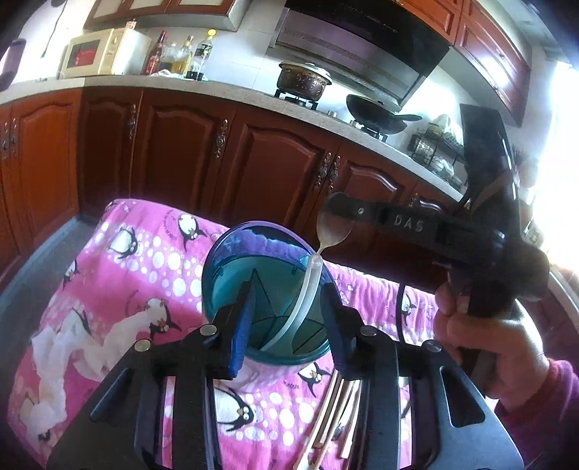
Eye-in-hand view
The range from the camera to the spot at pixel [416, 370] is 6 centimetres.
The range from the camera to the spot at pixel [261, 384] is 16 centimetres.
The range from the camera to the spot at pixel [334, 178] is 83 centimetres.
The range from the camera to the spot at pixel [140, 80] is 55 centimetres.
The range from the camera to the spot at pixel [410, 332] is 33 centimetres.
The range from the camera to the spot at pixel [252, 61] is 98 centimetres.
